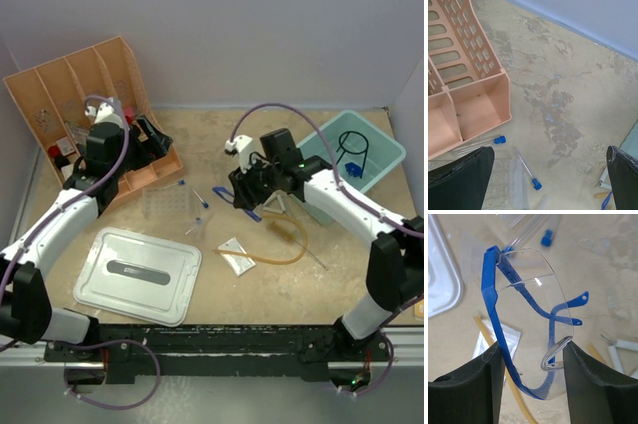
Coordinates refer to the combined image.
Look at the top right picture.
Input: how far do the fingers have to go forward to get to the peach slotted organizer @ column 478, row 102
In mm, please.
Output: 167mm
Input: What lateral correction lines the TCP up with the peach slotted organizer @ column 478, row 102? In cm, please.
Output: left by 12.8cm
